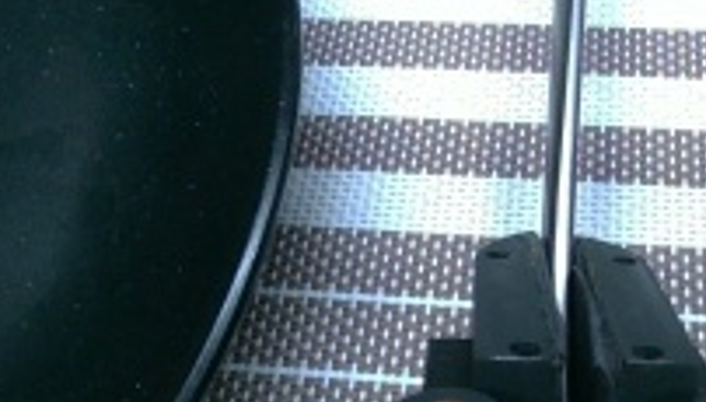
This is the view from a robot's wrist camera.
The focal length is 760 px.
Do you think the spot at (260, 92) or the spot at (173, 47) is closer to the camera? Format: JSON
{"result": "spot at (260, 92)"}
Length of the straight line joining the spot at (50, 242) and the spot at (200, 127), in millimetres? Format: JSON
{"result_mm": 29}
Guess how far the spot at (344, 50) is from the lens. Give it in millimetres. Format: JSON
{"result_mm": 146}
How far away does the spot at (50, 242) sit from the point where this was shot, in millimetres? Format: JSON
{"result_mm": 126}
Could you tell me how far apart the spot at (260, 92) and the spot at (417, 78) really are, in millimetres? Format: JSON
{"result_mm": 37}
Measure how far the spot at (173, 47) and the spot at (344, 50) are from each other. Give it in millimetres. Format: JSON
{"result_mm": 30}
Along the viewing direction, how far away is the spot at (417, 78), in millimetres? Format: JSON
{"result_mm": 140}
Can you tell how far the spot at (368, 225) is from the camera, in millimetres? Format: JSON
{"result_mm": 125}
